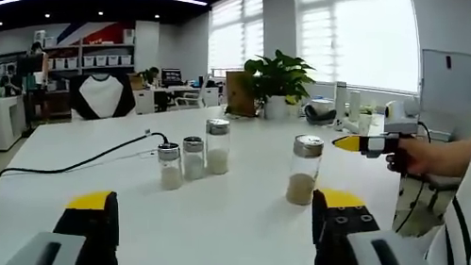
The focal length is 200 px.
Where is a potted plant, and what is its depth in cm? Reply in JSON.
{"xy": [280, 75], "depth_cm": 96.3}
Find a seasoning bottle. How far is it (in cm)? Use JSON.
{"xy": [308, 148], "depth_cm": 29.4}
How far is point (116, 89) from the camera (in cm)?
122.0
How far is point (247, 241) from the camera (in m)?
0.233
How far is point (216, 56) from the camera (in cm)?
420.1
